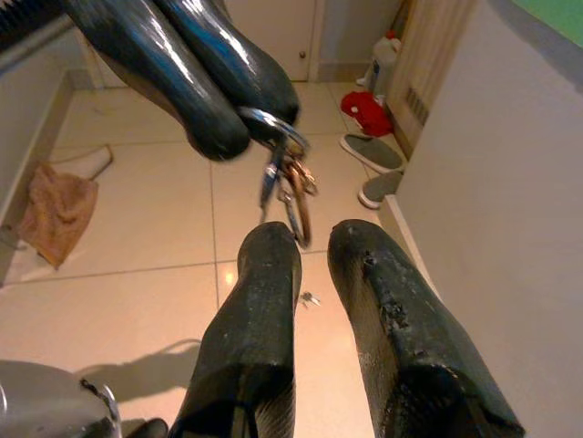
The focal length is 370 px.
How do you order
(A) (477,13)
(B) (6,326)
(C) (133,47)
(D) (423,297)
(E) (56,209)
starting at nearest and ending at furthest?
(D) (423,297) < (C) (133,47) < (A) (477,13) < (B) (6,326) < (E) (56,209)

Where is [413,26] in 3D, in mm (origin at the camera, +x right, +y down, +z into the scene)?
(353, -550, 1058)

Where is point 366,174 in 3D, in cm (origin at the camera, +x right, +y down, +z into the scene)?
(23.2, -12.5, 113.6)

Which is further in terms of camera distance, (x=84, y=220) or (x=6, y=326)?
(x=84, y=220)

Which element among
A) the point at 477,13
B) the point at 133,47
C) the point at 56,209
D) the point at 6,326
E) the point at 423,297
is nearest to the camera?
the point at 423,297

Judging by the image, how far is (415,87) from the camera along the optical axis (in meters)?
1.070

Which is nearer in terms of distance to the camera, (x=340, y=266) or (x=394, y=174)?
(x=340, y=266)

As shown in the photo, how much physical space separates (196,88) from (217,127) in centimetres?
1.0

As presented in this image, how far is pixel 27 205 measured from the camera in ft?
3.477

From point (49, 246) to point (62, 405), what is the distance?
2.370 feet

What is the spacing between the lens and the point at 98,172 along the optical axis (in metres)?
1.169

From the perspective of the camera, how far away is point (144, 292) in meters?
0.904

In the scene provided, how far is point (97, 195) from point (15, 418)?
2.940 feet

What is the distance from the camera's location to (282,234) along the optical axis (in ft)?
0.301

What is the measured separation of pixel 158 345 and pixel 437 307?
0.881 meters

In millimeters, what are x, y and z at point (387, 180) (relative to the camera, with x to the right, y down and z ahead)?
(281, -102, 1074)

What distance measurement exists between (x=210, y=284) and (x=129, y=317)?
0.202 m

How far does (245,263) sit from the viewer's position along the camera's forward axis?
0.269 feet

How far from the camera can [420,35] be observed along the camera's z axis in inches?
40.34

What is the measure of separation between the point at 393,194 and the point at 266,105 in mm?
951

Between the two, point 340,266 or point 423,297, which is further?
point 340,266

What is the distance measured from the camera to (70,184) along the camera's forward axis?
3.607 feet

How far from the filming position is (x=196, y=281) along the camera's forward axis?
928 mm
